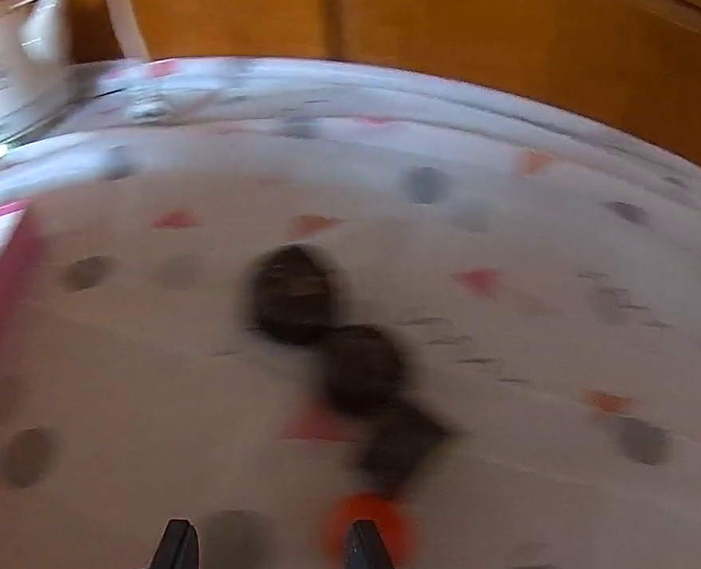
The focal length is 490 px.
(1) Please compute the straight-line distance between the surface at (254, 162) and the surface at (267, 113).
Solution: I'd say 0.092 m.
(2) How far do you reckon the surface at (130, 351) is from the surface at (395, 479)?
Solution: I'd say 0.141 m.
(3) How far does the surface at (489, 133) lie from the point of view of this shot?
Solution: About 0.366 m from the camera.
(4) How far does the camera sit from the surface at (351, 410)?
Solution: 0.191 m from the camera.
